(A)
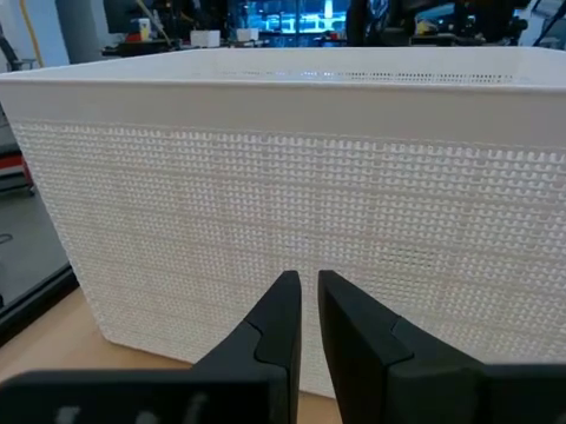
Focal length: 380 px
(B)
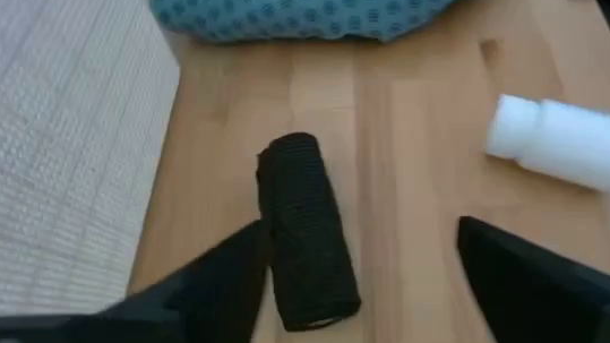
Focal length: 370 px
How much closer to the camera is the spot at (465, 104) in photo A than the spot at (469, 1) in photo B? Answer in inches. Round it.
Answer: 5 inches.
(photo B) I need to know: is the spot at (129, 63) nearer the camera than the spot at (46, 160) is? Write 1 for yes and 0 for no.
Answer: 0
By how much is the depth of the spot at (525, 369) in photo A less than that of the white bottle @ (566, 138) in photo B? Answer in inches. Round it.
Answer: 5 inches.
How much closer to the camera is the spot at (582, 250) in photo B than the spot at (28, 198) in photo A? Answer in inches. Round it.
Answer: 90 inches.
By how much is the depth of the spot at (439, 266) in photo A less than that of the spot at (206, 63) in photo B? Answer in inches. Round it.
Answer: 4 inches.
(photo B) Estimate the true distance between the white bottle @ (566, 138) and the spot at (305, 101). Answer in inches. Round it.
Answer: 6 inches.
